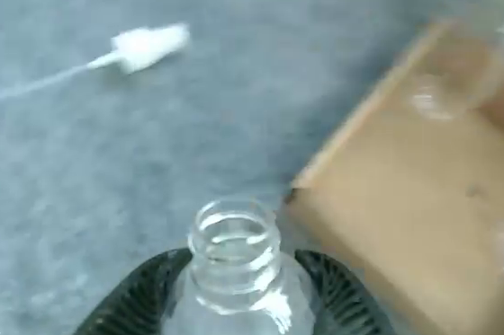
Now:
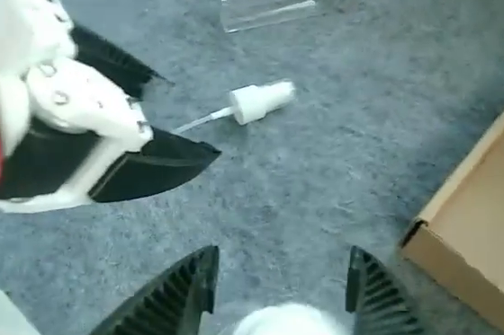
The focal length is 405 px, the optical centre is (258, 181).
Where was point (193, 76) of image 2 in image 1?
[70, 12]
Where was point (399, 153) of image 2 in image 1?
[290, 108]
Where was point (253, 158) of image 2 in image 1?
[141, 111]
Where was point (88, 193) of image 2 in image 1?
moved
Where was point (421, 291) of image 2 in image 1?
[301, 243]
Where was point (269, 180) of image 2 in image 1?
[158, 136]
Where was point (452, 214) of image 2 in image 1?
[334, 170]
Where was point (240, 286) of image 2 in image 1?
[126, 248]
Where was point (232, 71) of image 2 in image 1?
[117, 8]
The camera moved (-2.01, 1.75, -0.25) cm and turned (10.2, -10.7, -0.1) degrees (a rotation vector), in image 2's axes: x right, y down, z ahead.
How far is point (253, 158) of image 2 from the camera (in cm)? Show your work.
In image 1: (141, 111)
Lens distortion: small
Corrected for the turn = (141, 111) rotated by (-10.2, 10.7, 0.1) degrees = (221, 185)
Parallax in x = 221 - 253 = -32 px
Pixels from centre = 221 - 258 = -37 px
Depth = (focal length * move right - pixels from centre * move ahead) / parallax = (405 * (-2.01) - (-37) * (-0.25)) / (-32) = (-814.05 - 9.25) / (-32) = -823.3 / (-32) = 25.7 cm
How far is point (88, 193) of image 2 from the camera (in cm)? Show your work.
In image 1: it moved, so can't triangulate
Depth ~ 13.5 cm
